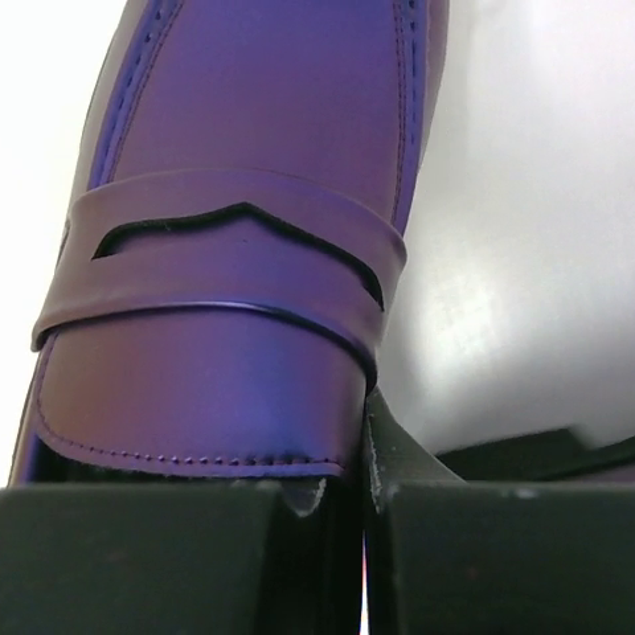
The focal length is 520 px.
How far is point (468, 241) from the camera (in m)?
0.186
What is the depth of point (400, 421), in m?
0.199
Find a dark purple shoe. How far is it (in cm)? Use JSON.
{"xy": [209, 330], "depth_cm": 8.9}
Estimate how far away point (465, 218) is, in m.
0.184
